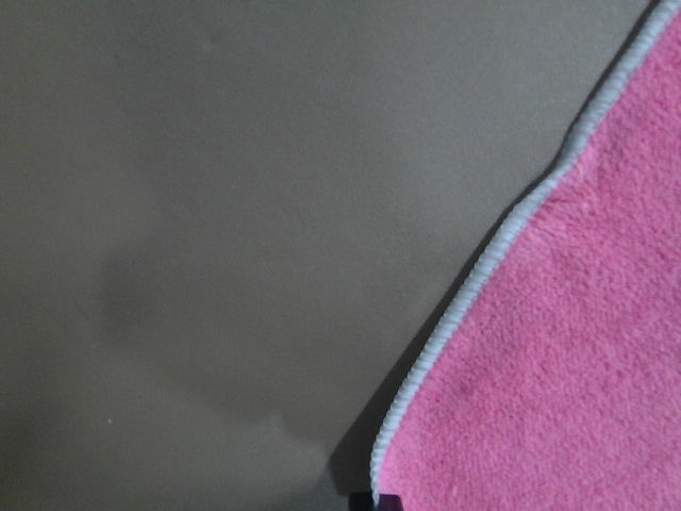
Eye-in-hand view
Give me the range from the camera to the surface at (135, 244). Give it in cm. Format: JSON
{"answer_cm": 16.0}
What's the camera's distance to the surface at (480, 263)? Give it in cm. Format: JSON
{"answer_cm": 15.9}
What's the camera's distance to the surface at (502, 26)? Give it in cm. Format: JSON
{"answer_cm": 15.3}
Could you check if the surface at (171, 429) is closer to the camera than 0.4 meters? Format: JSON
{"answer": true}
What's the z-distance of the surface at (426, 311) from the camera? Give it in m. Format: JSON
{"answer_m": 0.162}
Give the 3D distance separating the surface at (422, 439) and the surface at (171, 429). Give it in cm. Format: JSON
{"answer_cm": 8.4}
